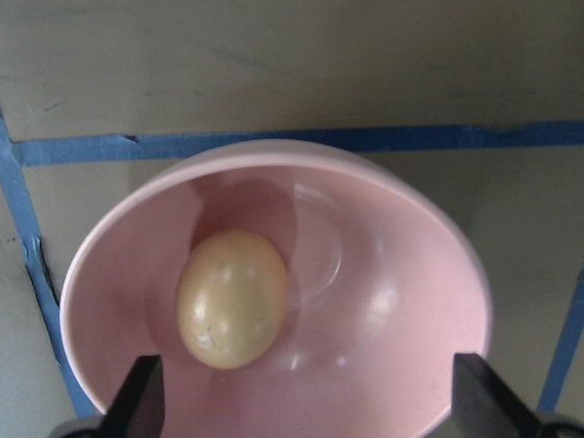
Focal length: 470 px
How far does the arm still need to advance before the fingertips are even with the egg?
Answer:
0.011 meters
The egg: how far above or below the gripper axis, as the wrist camera sees it?
Answer:
Up 0.024 meters
How far laterally do the gripper fingers have to travel to be aligned with the egg?
Answer:
Left 0.025 meters
